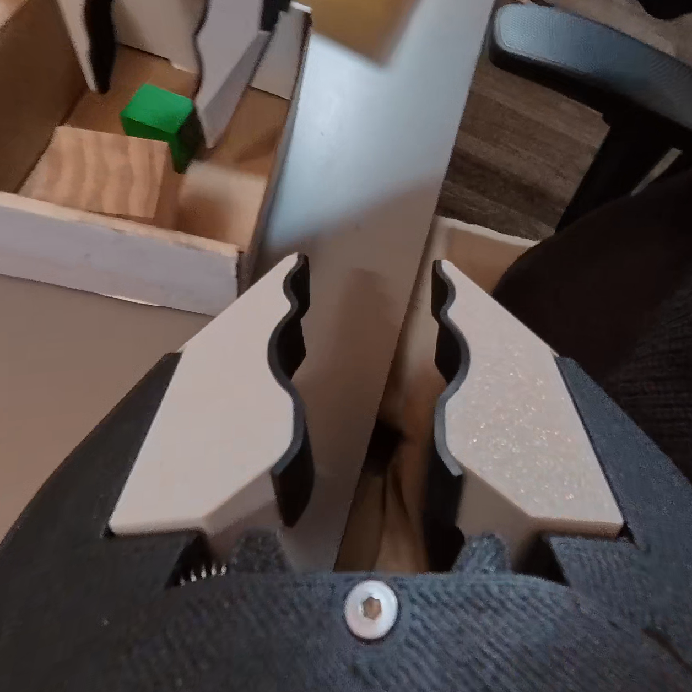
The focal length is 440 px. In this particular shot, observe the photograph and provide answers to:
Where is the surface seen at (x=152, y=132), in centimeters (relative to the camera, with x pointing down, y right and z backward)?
(-9.7, -8.6, -19.8)

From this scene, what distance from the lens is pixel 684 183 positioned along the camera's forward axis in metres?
0.24

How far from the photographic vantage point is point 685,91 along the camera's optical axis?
0.32 m

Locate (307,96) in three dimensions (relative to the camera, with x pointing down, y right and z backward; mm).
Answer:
(-155, -22, -263)

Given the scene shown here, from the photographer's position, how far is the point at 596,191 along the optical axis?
16.03 inches

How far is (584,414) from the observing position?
7.8 cm

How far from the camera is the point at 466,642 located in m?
0.05

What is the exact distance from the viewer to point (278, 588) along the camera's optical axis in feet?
0.18

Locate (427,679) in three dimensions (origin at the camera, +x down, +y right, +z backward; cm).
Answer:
(3.3, 0.9, -4.8)

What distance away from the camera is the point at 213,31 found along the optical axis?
15.5 centimetres

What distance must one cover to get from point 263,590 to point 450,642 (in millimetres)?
22

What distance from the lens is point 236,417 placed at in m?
0.08

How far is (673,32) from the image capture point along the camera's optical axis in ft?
6.71
